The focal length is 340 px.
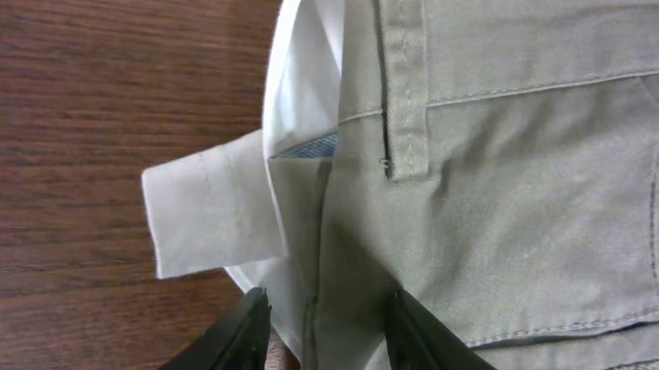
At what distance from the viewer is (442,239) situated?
94 mm

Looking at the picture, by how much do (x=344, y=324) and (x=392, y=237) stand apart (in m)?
0.028

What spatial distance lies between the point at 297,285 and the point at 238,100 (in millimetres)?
59

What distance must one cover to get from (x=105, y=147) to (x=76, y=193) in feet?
0.047

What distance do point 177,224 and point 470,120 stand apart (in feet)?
0.282

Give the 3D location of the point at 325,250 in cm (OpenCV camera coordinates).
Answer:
(0.0, 1.8, 9.1)

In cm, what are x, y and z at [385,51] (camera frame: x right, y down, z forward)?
(1.6, -3.5, 9.0)

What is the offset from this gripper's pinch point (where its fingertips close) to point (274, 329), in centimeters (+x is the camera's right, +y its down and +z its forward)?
(-1.6, 1.0, 0.7)

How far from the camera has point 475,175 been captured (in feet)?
0.317

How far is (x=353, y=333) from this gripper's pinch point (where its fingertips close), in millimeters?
11

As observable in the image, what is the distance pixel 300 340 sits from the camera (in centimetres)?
9.6

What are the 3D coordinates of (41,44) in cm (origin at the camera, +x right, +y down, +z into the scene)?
(-7.7, -3.7, 8.9)

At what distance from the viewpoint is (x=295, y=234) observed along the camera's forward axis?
9.3 centimetres

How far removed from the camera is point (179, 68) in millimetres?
99

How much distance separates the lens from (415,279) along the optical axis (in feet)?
0.306

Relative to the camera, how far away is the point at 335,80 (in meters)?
0.094

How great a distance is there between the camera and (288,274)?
0.093 m

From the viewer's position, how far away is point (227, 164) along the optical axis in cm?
9.1

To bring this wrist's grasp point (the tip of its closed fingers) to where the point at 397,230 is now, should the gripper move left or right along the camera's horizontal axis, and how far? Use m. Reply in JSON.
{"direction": "right", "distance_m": 0.020}

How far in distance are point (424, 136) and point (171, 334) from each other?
0.299 feet

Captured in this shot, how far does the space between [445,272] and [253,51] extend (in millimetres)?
89
